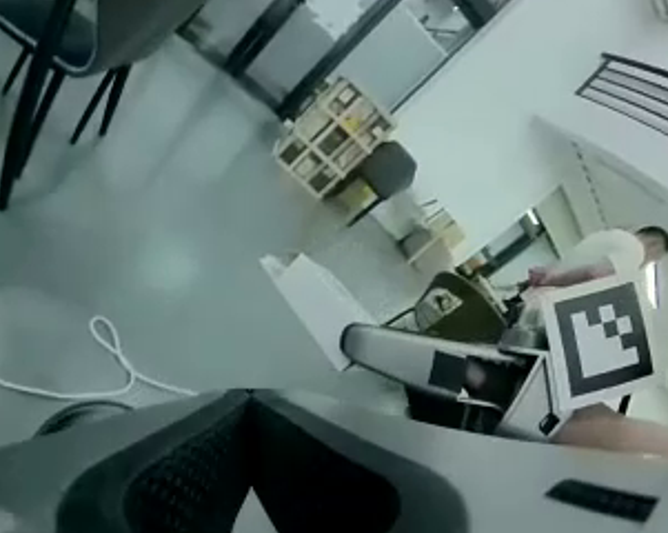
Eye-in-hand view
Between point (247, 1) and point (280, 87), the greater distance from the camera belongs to point (280, 87).
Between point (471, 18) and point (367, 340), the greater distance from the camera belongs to point (471, 18).
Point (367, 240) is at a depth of 3.20 m.
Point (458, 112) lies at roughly 3.65 m from the camera.
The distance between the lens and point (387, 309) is 2.48 m.
